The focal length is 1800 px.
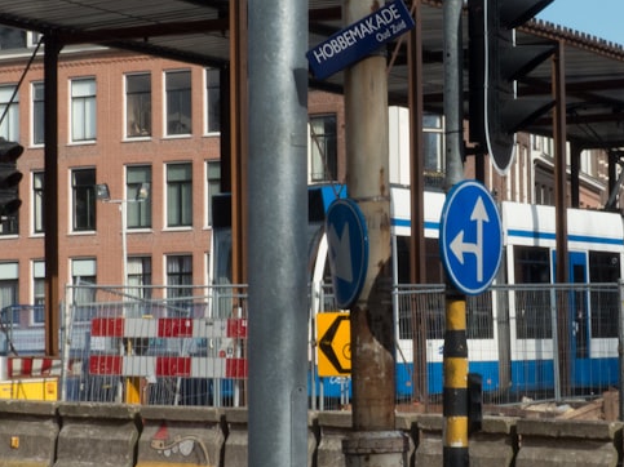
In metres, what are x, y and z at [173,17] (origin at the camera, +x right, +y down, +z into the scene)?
(-2.38, -3.73, 30.99)

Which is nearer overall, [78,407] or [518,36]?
[78,407]

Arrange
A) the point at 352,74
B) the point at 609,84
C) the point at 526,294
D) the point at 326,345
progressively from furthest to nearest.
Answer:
1. the point at 609,84
2. the point at 526,294
3. the point at 326,345
4. the point at 352,74

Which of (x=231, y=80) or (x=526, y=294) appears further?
(x=231, y=80)

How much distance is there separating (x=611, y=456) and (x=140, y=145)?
51.0 m

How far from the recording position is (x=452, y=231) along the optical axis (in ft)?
30.5

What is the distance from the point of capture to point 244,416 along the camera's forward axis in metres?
18.4

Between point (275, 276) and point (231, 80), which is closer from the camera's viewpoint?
point (275, 276)

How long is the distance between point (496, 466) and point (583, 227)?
18.2 m

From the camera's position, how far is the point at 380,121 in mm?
9668

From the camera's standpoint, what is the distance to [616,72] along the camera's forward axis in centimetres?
3736

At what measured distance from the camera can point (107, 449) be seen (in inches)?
773

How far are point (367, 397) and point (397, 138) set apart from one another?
52633 mm

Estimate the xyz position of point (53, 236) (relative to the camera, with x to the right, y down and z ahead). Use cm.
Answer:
(-456, 6, 3190)

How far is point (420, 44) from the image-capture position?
31.0m

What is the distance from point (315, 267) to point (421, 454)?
9.96 meters

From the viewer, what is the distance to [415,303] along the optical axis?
2231 cm

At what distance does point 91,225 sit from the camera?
221 ft

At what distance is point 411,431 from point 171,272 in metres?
48.6

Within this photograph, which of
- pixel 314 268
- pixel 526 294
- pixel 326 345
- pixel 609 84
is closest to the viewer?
pixel 326 345

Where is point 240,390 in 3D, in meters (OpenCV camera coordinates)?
(-0.84, 1.86, 21.33)

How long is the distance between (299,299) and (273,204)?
55 centimetres

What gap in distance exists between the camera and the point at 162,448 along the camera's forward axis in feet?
63.1
